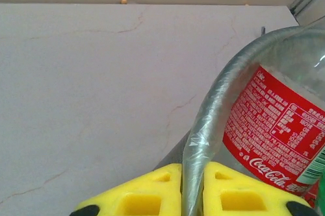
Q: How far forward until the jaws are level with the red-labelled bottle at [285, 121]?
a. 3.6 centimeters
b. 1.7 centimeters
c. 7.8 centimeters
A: a.
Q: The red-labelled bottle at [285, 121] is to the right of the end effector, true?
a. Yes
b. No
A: a.
